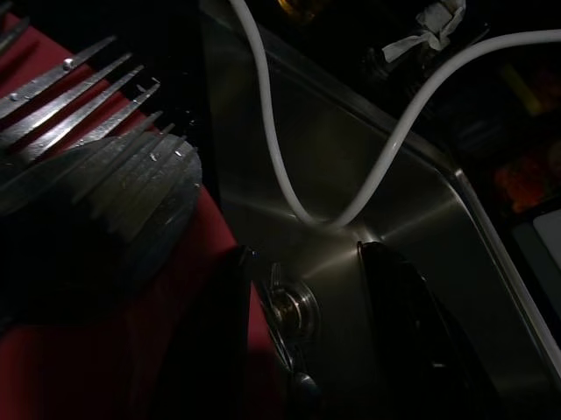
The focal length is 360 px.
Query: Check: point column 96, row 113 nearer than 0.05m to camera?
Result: no
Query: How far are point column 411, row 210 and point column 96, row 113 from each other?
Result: 0.552m
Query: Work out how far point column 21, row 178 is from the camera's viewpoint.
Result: 0.090m
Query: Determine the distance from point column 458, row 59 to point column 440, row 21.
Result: 0.158m
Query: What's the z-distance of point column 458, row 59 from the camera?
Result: 0.265m
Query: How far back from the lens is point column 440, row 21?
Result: 0.386m
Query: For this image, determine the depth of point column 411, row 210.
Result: 0.588m
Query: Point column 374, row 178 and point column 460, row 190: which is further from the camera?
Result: point column 460, row 190
